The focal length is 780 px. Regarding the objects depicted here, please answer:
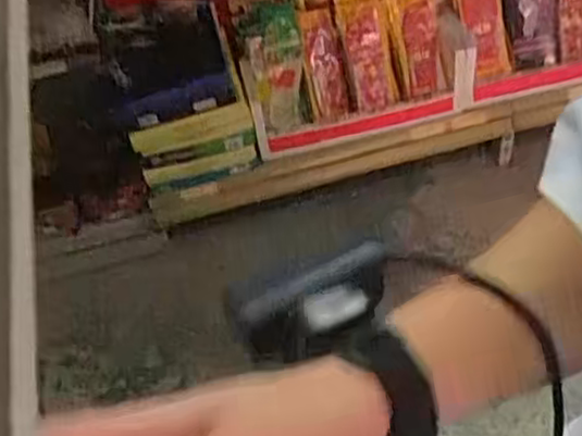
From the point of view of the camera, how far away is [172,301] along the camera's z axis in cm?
198.6

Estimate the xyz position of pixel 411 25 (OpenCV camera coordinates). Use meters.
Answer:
(0.283, -0.446, 1.857)

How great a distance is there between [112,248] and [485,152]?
0.945 m

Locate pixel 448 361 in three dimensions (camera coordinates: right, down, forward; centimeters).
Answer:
(7.2, 6.6, 34.9)

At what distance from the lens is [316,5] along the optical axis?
184.1 centimetres

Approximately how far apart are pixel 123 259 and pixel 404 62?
2.709ft

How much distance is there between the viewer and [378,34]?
6.025ft

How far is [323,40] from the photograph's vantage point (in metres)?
1.842

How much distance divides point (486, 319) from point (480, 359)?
0.020 m

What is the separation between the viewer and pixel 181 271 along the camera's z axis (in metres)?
1.952

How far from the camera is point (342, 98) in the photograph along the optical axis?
1873mm

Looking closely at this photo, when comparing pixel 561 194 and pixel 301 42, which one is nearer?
pixel 561 194

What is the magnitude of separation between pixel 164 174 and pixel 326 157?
1.270 feet

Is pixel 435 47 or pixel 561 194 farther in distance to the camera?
pixel 435 47

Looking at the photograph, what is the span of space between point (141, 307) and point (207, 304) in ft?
0.539

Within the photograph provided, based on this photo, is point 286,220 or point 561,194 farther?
point 286,220

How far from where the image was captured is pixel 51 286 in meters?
1.883

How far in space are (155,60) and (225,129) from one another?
21.8 centimetres

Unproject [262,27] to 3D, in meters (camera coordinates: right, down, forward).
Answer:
(-0.063, -0.425, 1.801)

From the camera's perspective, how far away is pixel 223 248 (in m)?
1.959

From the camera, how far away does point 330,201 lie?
194.7 cm
